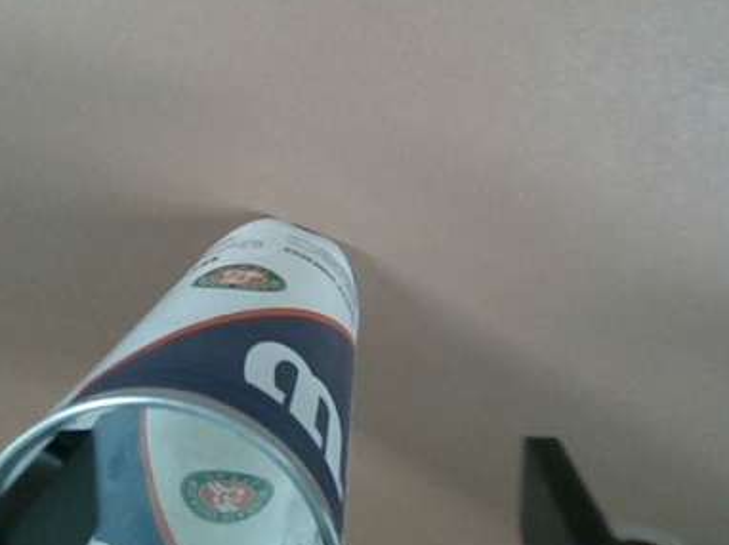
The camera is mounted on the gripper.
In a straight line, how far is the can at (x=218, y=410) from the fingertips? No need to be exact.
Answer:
3 cm
